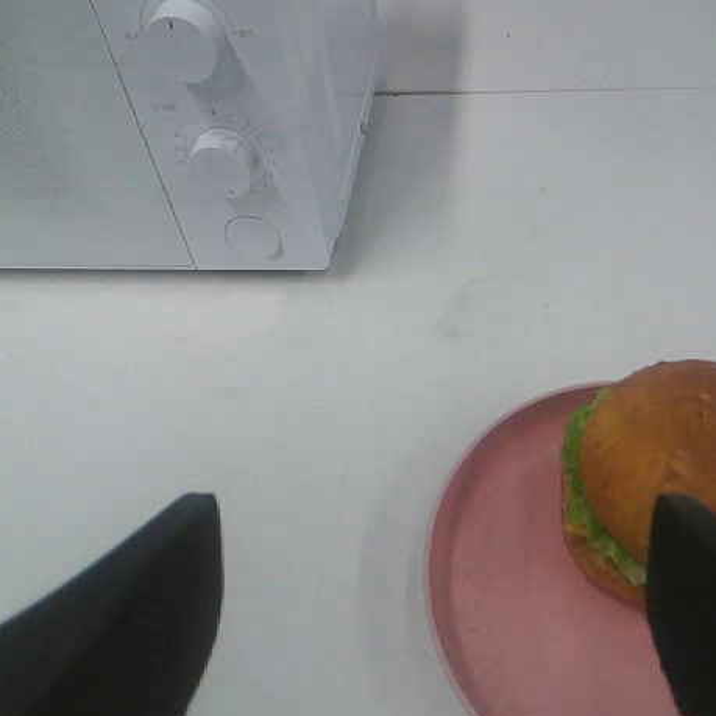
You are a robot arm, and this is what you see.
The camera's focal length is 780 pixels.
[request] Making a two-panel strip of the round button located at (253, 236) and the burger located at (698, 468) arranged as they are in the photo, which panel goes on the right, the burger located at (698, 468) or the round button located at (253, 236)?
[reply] the burger
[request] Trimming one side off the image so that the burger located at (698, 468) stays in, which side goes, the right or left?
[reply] left
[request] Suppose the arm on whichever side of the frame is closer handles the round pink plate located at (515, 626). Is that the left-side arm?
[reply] no
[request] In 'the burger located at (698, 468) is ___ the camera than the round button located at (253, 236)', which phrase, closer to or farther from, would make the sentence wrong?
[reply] farther from
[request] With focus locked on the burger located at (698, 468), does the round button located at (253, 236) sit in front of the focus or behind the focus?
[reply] behind the focus
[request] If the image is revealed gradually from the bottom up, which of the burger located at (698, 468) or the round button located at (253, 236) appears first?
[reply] the burger
